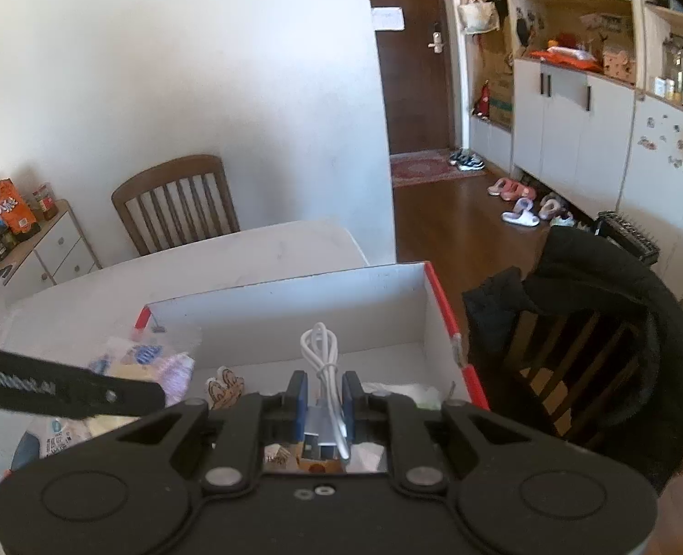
| point (245, 152)–point (357, 144) distance (centimeters) | 41.2 |
| straight-line distance point (314, 146) to point (297, 283) (centimeters) | 100.7 |
| depth of point (158, 49) (centimeters) | 82.6 |
| point (357, 144)/point (297, 283) farther from lens | point (357, 144) |
| true distance point (485, 288) to point (158, 49) (centimeters) | 120.5 |
| depth reading for point (314, 146) (centimeters) | 118.5 |
| point (485, 288) vs point (245, 152) farther | point (245, 152) |
